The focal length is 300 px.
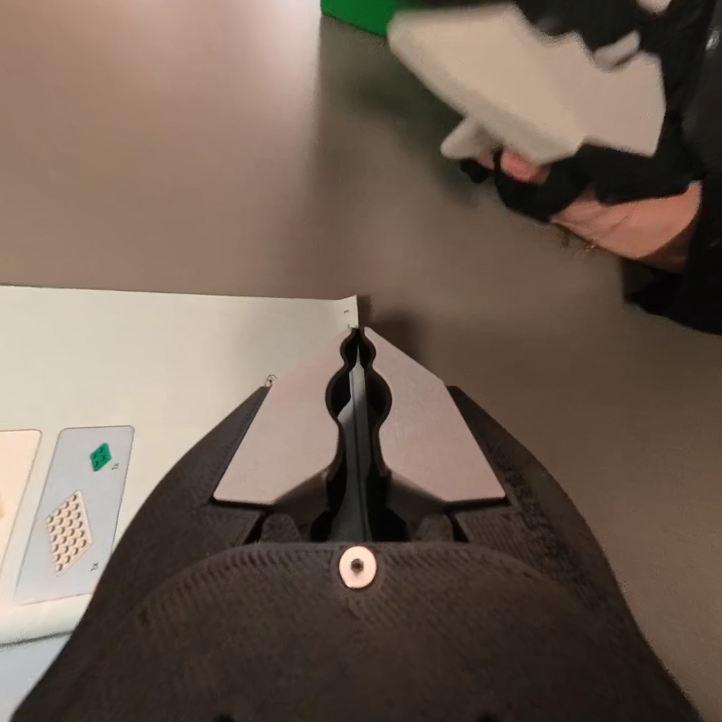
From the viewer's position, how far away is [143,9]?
19.7 cm

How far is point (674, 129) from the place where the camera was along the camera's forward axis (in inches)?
4.33

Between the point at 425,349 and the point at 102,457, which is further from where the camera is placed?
the point at 425,349

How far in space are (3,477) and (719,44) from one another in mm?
287

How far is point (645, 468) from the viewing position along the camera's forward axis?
17.6 cm

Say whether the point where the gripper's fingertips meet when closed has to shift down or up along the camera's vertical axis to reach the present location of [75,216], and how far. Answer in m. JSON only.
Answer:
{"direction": "up", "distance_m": 0.054}

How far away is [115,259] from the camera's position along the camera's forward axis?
14.3cm

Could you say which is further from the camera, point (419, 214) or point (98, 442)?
point (419, 214)

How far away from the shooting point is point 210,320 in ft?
0.472

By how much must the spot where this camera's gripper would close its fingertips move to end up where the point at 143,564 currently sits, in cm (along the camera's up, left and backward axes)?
(-5.1, 3.9, 9.8)

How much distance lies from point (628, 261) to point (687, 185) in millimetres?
129

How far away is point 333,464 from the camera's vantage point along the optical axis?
71mm

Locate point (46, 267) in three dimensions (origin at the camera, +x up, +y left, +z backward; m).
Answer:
(0.042, 0.140, -0.135)

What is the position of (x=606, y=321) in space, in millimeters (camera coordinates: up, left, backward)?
(27, -166, -205)

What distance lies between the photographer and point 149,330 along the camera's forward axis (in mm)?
136

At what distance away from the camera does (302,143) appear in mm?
192

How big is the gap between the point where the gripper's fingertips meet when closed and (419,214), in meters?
0.099

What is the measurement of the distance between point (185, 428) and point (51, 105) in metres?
0.191

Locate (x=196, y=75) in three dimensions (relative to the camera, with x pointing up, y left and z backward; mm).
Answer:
(179, 103, -190)

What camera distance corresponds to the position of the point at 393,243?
0.606 ft

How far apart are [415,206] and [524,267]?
3.28 inches

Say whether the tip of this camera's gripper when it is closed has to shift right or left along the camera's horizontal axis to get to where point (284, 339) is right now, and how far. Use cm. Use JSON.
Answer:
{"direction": "left", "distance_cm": 3.8}

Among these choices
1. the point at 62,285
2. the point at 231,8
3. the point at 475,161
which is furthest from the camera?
the point at 231,8

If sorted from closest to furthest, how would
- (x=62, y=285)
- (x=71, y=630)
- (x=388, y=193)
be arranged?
(x=71, y=630) < (x=62, y=285) < (x=388, y=193)

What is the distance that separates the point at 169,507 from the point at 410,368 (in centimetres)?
7.6

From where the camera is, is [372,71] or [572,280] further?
[372,71]

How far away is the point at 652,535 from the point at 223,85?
0.364 m
